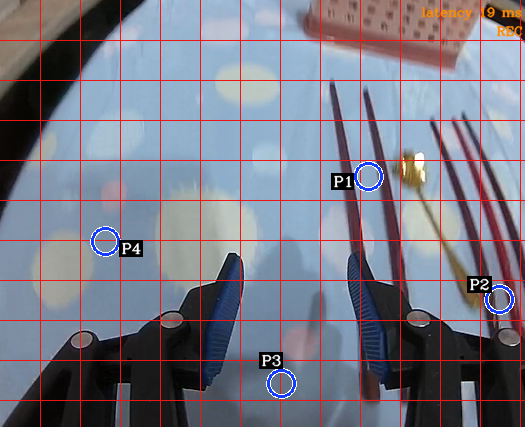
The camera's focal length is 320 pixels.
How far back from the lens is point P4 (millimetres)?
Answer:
171 mm
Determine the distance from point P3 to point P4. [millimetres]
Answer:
126 mm
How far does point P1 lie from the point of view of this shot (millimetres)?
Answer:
204 mm
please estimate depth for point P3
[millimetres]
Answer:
141 mm
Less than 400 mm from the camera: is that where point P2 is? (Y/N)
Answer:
Y
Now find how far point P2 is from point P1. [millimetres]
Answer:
128 mm
